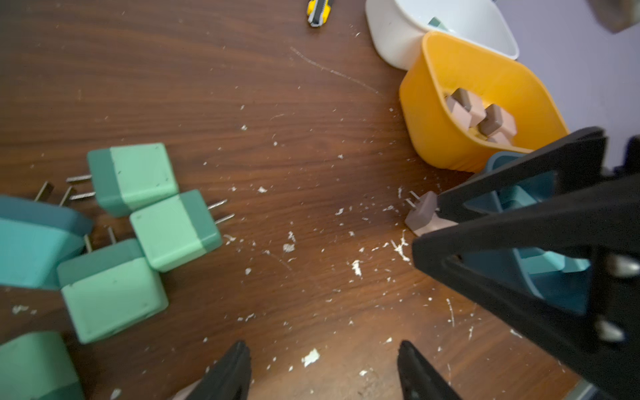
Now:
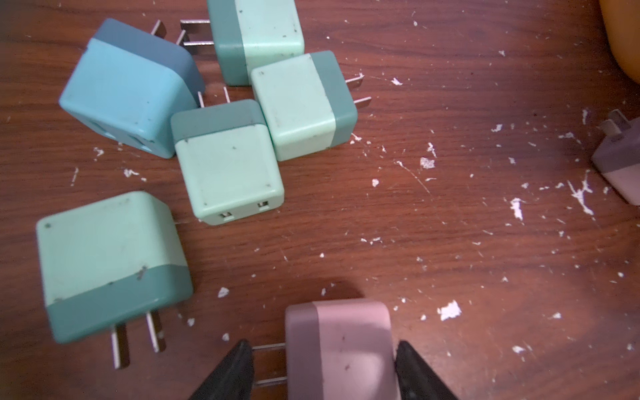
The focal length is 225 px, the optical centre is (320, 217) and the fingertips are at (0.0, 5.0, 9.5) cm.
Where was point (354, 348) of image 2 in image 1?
out of view
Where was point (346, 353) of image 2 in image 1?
out of view
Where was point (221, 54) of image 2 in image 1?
[102, 204]
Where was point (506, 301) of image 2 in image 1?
[353, 338]
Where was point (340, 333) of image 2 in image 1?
out of view
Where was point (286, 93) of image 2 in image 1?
[159, 229]
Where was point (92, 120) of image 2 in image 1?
out of view
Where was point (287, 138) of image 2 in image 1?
[161, 262]
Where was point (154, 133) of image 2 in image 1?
[41, 281]
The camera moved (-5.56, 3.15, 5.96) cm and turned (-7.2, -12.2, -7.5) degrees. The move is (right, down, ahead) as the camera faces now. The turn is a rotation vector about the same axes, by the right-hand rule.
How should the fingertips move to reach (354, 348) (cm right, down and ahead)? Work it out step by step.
In image 1: out of view, so can't triangulate
Depth by eye ≈ 8.7 cm
Right of the camera ≈ 1.3 cm
Down from the camera ≈ 4.7 cm
Offset = (right, down, depth) - fingertips = (1.3, 4.7, 8.7) - (0.0, 5.0, 9.5) = (1.3, -0.3, -0.8) cm
Between the fingers? yes
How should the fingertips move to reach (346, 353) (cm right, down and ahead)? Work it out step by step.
In image 1: out of view, so can't triangulate
Depth by eye ≈ 8.6 cm
Right of the camera ≈ 1.0 cm
Down from the camera ≈ 4.8 cm
Offset = (right, down, depth) - fingertips = (1.0, 4.8, 8.6) - (0.0, 5.0, 9.5) = (1.0, -0.2, -0.9) cm
Between the fingers? yes
